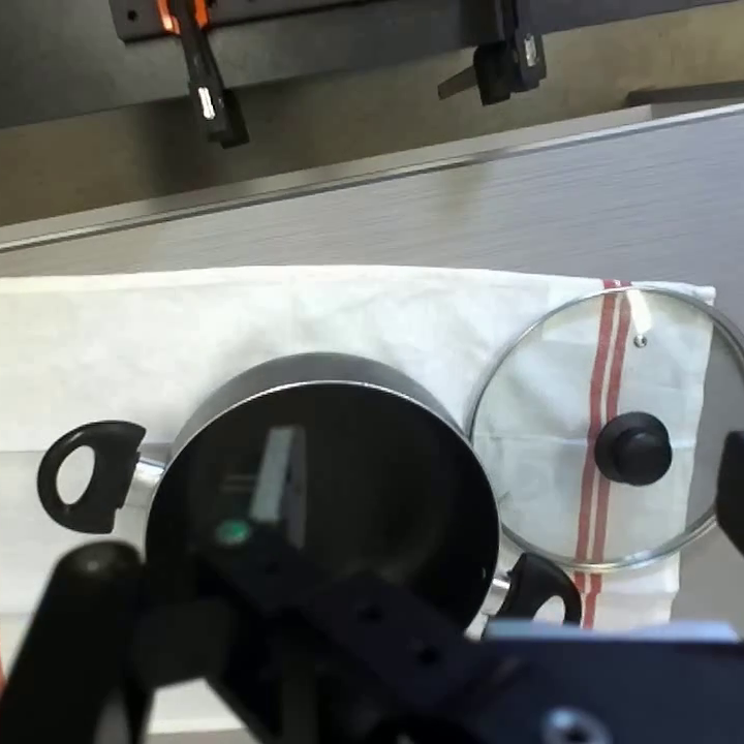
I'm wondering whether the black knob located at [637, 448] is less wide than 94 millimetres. yes
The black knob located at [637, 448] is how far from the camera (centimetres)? 61.4 centimetres
